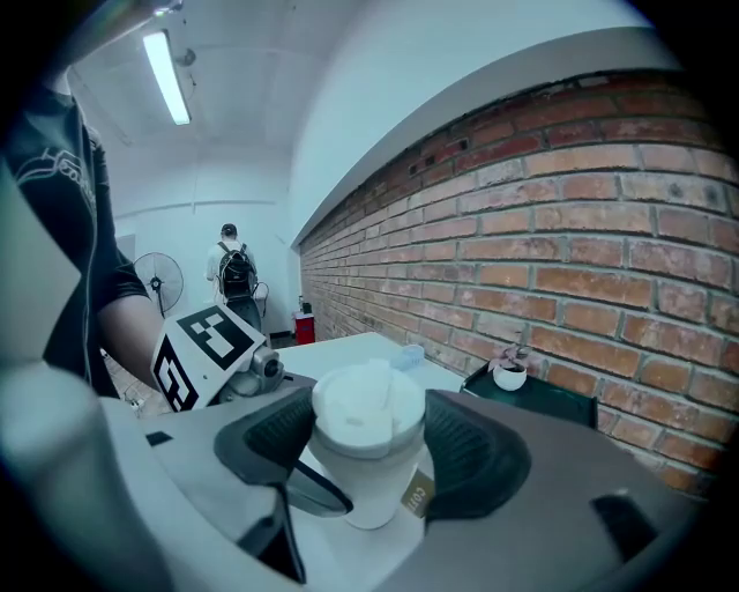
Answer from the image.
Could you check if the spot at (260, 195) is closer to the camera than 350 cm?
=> Yep
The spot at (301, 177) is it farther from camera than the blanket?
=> Not in frame
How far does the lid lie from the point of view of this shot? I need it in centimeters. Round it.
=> Roughly 9 cm
